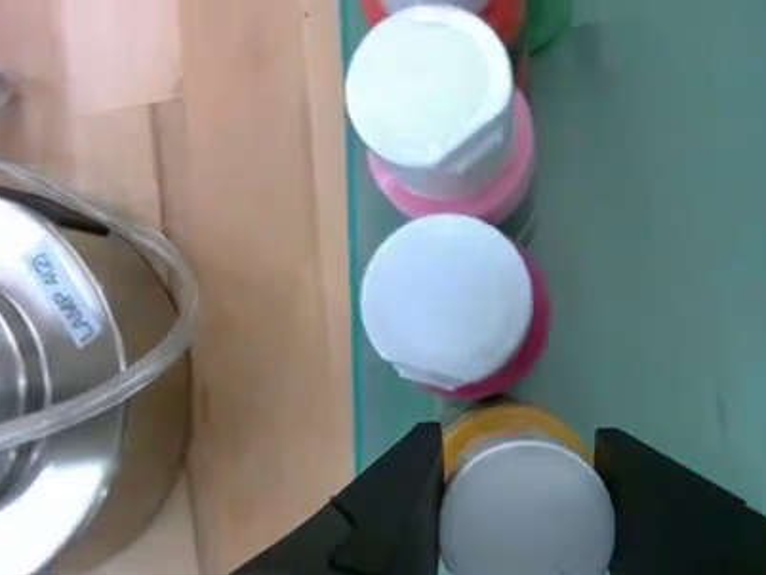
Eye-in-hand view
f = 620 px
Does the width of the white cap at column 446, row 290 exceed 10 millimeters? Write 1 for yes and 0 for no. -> 1
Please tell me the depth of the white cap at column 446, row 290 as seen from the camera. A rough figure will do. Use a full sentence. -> The range from the camera to the white cap at column 446, row 290 is 94 millimeters.
